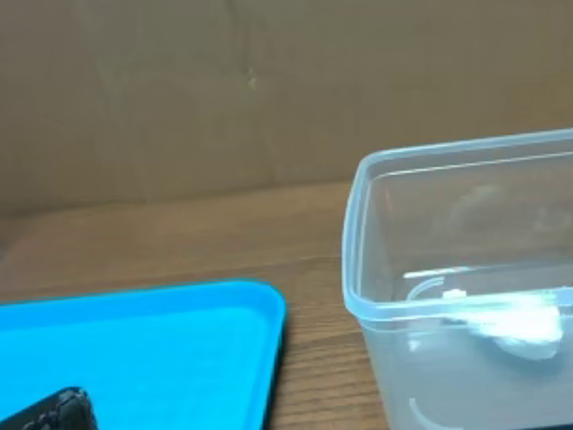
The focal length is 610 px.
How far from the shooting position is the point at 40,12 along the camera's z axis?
609mm

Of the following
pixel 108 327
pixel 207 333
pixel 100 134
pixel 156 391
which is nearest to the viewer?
pixel 156 391

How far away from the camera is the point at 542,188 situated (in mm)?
403

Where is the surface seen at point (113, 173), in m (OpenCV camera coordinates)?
(-0.178, -0.044, 0.681)

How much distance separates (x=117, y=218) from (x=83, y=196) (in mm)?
61

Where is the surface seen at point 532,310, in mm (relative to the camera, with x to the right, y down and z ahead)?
(104, 41, 246)

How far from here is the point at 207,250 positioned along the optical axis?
56.0cm

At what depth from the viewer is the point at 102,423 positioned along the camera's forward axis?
384 millimetres

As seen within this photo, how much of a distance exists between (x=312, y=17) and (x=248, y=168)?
171mm

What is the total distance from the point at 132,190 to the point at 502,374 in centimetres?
50.1

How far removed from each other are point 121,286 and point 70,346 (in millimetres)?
81

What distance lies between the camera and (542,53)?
0.538 m

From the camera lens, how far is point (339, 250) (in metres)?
0.510

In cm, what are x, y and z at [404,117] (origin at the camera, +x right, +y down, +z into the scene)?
(11.8, -9.7, 59.3)

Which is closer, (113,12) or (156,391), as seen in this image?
(156,391)

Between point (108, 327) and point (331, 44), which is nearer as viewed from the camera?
point (108, 327)

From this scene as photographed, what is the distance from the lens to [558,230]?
415 millimetres

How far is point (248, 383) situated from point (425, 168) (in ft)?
0.594

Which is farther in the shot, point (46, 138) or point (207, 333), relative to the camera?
point (46, 138)

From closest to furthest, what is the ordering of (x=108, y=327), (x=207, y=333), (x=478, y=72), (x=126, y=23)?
(x=207, y=333) < (x=108, y=327) < (x=478, y=72) < (x=126, y=23)

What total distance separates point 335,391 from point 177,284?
7.85 inches

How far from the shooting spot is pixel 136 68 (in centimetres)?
61.9

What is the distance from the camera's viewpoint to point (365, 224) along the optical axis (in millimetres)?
342
